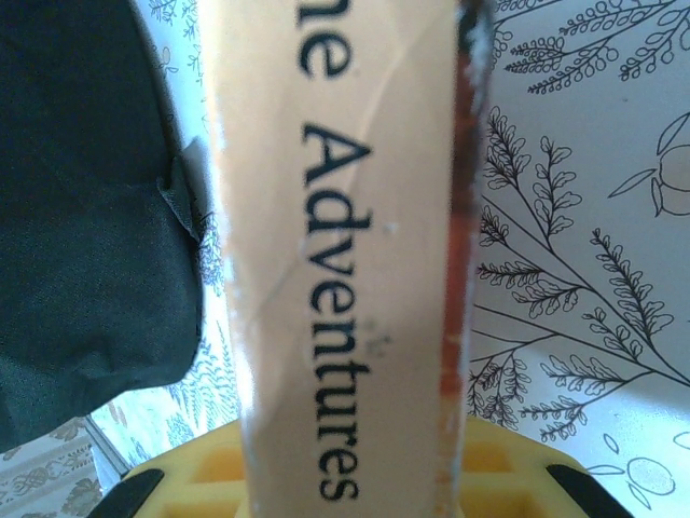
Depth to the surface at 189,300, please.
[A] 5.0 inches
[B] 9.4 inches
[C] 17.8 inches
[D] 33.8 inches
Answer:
B
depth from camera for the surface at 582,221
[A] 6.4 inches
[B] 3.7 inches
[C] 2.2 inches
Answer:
B
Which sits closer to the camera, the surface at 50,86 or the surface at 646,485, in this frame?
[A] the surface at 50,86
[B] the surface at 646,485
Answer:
B
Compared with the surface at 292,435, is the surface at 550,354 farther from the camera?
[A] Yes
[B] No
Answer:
A
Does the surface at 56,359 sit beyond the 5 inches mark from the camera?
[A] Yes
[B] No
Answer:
A
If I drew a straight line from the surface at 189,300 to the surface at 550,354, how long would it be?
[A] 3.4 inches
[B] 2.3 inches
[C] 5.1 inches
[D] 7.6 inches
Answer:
D
